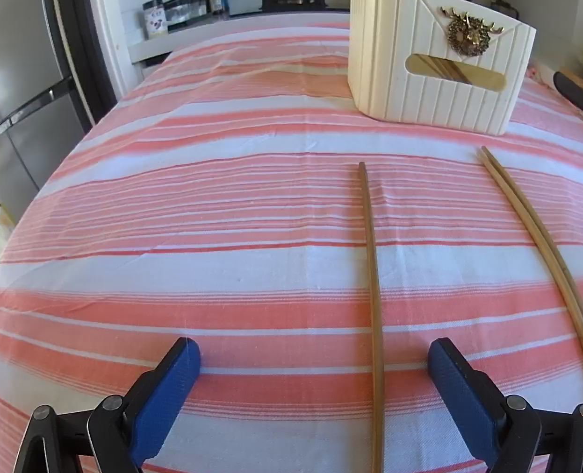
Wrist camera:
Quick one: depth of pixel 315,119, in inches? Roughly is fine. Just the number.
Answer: 9
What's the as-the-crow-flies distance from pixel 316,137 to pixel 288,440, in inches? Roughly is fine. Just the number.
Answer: 8
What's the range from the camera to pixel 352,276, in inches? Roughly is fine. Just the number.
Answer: 5
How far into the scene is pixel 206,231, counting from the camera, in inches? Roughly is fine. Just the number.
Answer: 6
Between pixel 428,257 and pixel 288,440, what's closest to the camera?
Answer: pixel 288,440
